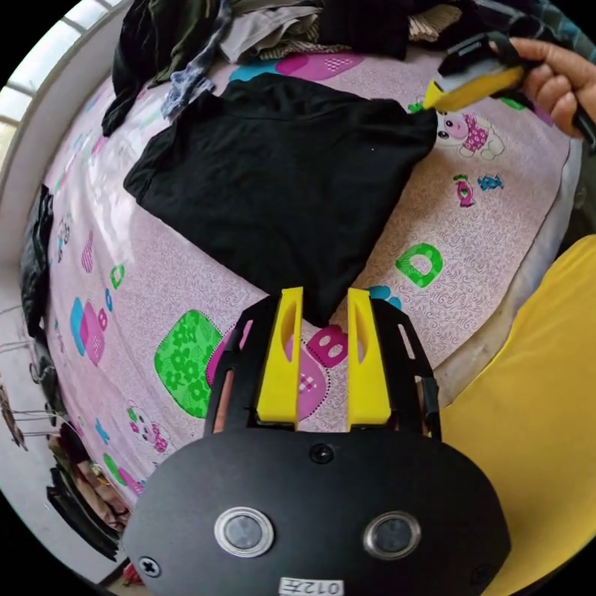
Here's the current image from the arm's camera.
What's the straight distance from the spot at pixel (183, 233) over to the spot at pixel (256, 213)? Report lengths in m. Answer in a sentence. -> Measured in 3D, the distance from the spot at pixel (183, 233) to the spot at pixel (256, 213) is 0.125 m.
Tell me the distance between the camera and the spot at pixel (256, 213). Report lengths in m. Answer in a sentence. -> The spot at pixel (256, 213) is at a depth of 0.271 m.
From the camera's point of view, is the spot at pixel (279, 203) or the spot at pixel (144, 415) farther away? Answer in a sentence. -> Out of the spot at pixel (144, 415) and the spot at pixel (279, 203), the one further from the camera is the spot at pixel (144, 415).
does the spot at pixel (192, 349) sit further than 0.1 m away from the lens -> yes
